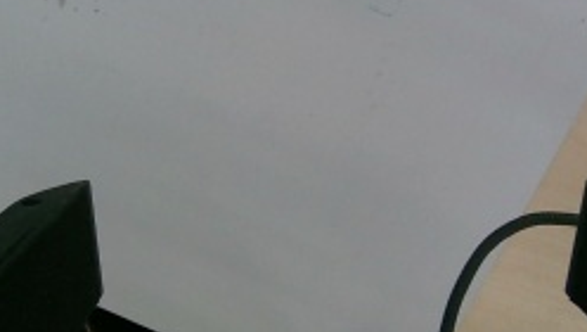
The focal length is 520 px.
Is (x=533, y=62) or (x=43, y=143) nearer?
(x=533, y=62)

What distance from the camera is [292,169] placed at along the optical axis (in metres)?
0.342

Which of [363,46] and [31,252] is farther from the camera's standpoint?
[363,46]

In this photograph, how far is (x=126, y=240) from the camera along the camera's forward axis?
0.359 metres

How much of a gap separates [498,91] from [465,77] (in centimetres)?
2.3

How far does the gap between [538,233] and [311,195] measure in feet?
0.527

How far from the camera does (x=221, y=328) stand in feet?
1.206

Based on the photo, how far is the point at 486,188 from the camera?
33.6 centimetres

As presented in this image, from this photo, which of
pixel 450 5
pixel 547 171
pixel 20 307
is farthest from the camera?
pixel 547 171

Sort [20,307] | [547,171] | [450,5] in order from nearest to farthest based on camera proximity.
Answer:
[20,307] → [450,5] → [547,171]

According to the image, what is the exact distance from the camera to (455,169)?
33.5 centimetres

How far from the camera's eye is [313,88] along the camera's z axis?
33.1 centimetres

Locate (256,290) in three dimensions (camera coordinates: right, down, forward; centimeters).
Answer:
(-2.6, 8.7, 36.0)

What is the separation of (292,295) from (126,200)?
133 mm

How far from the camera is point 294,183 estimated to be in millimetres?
343

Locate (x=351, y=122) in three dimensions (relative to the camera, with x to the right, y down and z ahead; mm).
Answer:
(37, -28, 333)

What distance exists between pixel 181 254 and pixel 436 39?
222 mm

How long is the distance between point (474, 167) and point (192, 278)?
206 millimetres

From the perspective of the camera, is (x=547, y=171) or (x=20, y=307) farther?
(x=547, y=171)

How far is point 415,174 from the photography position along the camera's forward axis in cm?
33.7

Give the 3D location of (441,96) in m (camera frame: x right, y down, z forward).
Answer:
(0.093, -0.044, 0.327)

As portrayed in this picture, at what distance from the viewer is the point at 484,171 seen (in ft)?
1.097

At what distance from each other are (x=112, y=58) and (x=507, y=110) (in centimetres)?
25.6
